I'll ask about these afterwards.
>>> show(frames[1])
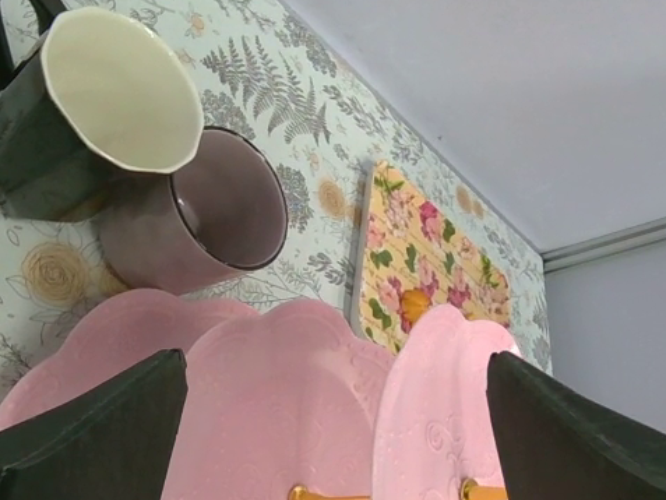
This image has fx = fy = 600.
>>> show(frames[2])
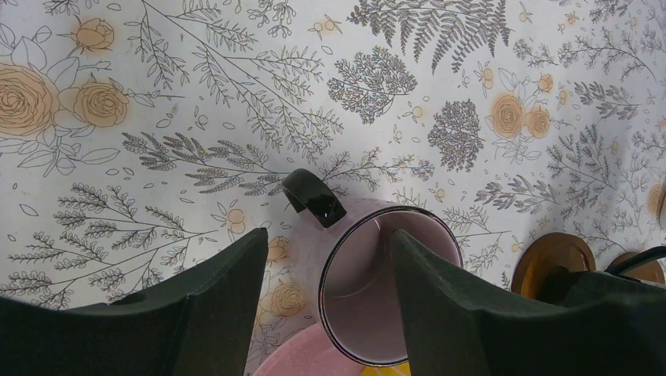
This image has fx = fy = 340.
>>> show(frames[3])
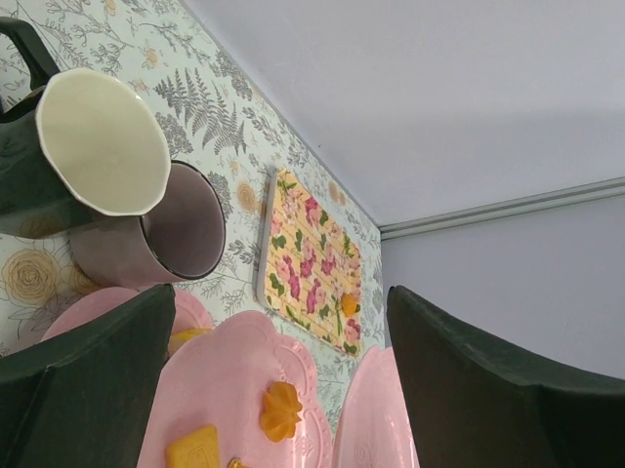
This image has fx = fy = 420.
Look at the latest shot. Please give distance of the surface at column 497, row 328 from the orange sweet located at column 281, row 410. 26.8 in.
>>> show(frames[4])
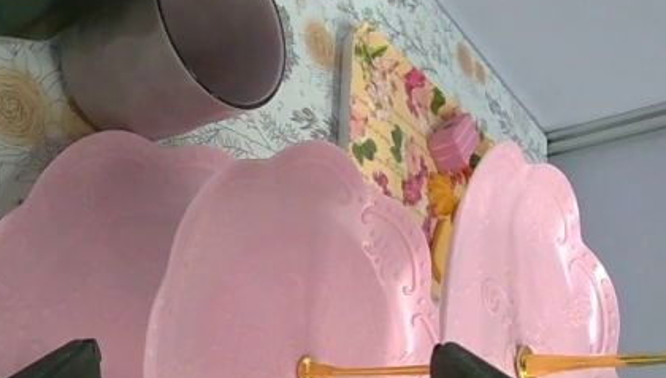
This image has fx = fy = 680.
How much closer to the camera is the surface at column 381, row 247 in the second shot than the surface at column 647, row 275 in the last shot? 24.7 in.
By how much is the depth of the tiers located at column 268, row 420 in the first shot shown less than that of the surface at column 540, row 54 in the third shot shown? 11.9 in.
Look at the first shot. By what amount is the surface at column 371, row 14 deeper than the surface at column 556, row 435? 21.2 in.
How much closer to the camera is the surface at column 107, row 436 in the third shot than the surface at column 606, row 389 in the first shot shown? 30.7 in.
